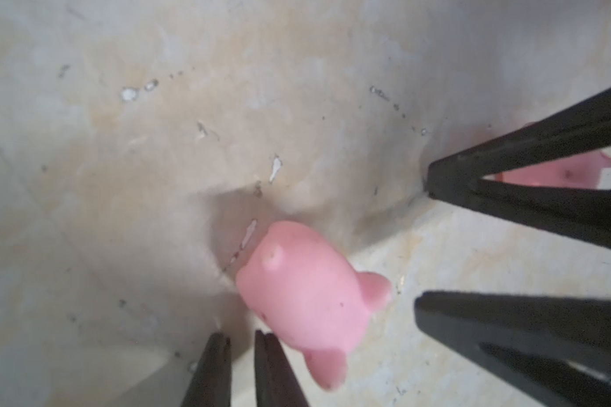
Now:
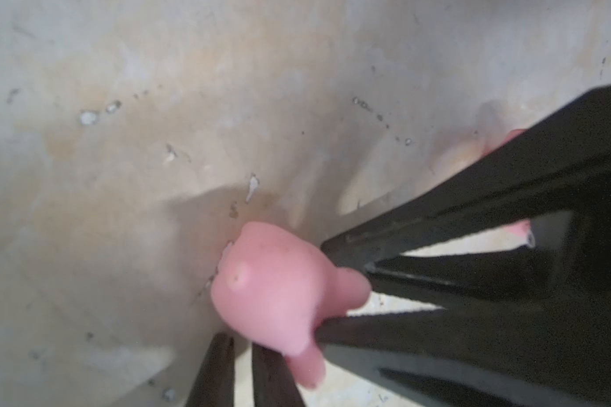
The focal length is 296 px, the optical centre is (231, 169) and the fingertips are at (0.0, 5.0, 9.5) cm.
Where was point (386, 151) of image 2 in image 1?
[403, 140]
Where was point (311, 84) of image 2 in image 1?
[330, 71]
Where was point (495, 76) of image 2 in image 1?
[508, 73]
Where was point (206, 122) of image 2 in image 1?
[234, 103]
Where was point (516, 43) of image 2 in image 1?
[528, 41]
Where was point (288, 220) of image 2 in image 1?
[309, 202]
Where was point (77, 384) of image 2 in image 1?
[109, 349]
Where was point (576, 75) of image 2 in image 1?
[588, 74]
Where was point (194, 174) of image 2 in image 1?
[222, 152]
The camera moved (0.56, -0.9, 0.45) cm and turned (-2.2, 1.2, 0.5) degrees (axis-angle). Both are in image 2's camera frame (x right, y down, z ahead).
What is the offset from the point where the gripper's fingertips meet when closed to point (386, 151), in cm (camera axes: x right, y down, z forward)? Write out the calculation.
Match in image 1: (403, 140)
Lens distortion: small
With the camera's turn undone = (403, 140) rotated by (2.2, -1.2, -0.5) degrees = (395, 127)
Shift in y = 127 - 151 = -24 px
Pixels from centre = 127 - 169 = -42 px
Depth = (focal length * move down - pixels from centre * move ahead) / shift = (296 * (-0.9) - (-42) * 0.45) / (-24) = (-266.4 - (-18.9)) / (-24) = -247.5 / (-24) = 10.3 cm
Right of the camera = (x - centre x) * depth / focal length = (386 - 231) * 10.3 / 296 = 5.4 cm
Down from the camera = (y - centre y) * depth / focal length = (151 - 169) * 10.3 / 296 = -0.6 cm
From the fingertips = (right, down, depth) - fingertips = (5.4, -0.6, 10.3) - (0.0, 5.0, 9.5) = (5.4, -5.6, 0.8) cm
Between the fingers? no
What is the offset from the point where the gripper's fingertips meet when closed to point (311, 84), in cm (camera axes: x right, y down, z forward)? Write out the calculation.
Match in image 1: (330, 71)
Lens distortion: small
With the camera's turn undone = (330, 71) rotated by (2.2, -1.2, -0.5) degrees = (324, 58)
Shift in y = 58 - 84 = -26 px
Pixels from centre = 58 - 169 = -111 px
Depth = (focal length * move down - pixels from centre * move ahead) / shift = (296 * (-0.9) - (-111) * 0.45) / (-26) = (-266.4 - (-49.95)) / (-26) = -216.45 / (-26) = 8.3 cm
Right of the camera = (x - centre x) * depth / focal length = (311 - 231) * 8.3 / 296 = 2.2 cm
Down from the camera = (y - centre y) * depth / focal length = (84 - 169) * 8.3 / 296 = -2.4 cm
From the fingertips = (right, down, depth) - fingertips = (2.2, -2.4, 8.3) - (0.0, 5.0, 9.5) = (2.2, -7.4, -1.2) cm
Between the fingers? no
